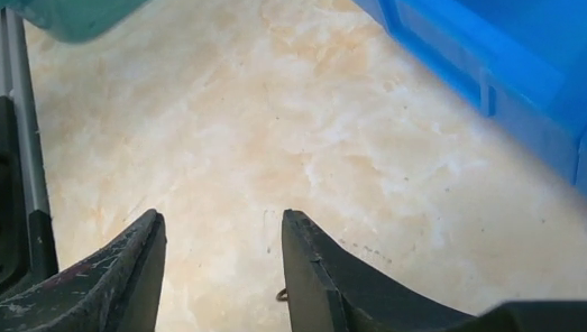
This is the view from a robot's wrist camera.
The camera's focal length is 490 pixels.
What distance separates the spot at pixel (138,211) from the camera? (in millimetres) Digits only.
280

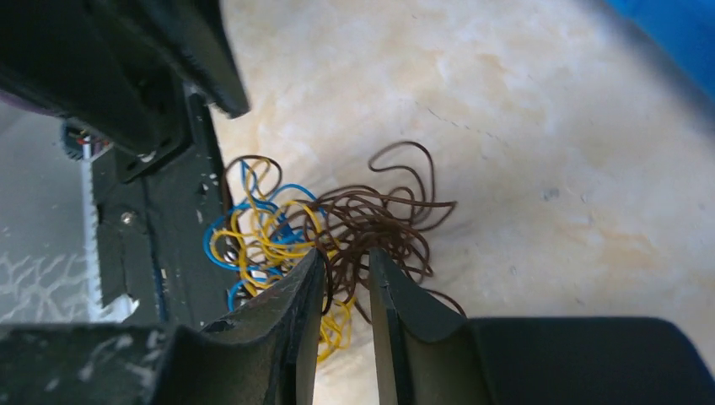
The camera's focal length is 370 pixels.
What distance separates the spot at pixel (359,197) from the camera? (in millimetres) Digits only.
203

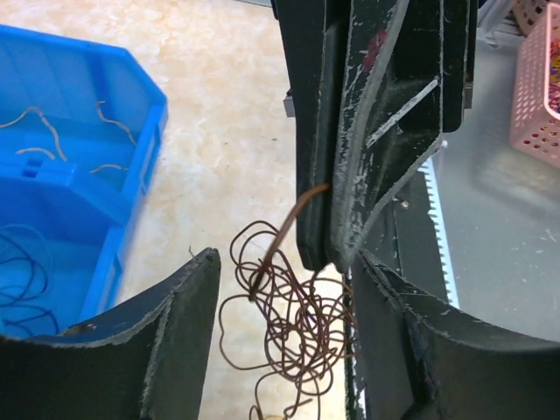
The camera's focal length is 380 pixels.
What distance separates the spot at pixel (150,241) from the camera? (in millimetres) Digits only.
399

